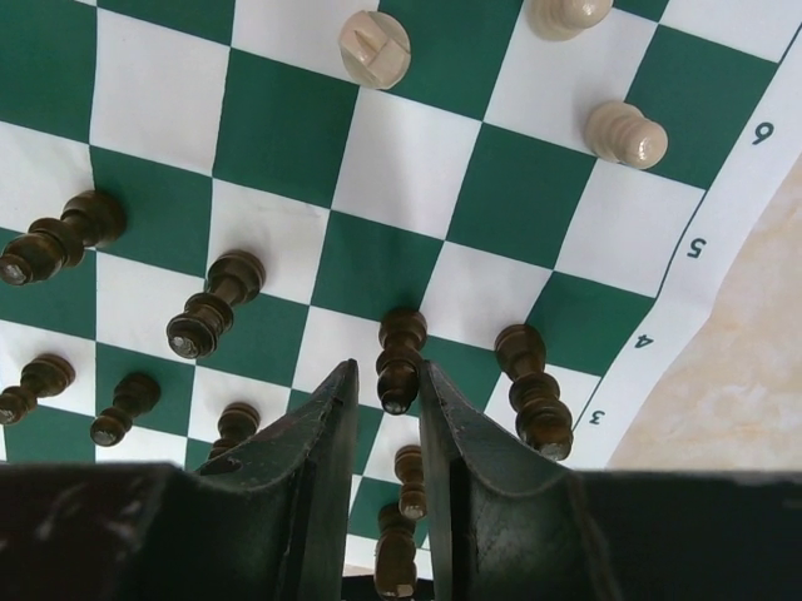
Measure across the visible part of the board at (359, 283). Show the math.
Real span ~ 23.3 cm
Endpoints: (41, 283), (719, 283)
Apparent span = 719 - 41 = 678 px
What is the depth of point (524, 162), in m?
0.149
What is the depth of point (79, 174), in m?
0.151
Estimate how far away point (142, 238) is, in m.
0.162
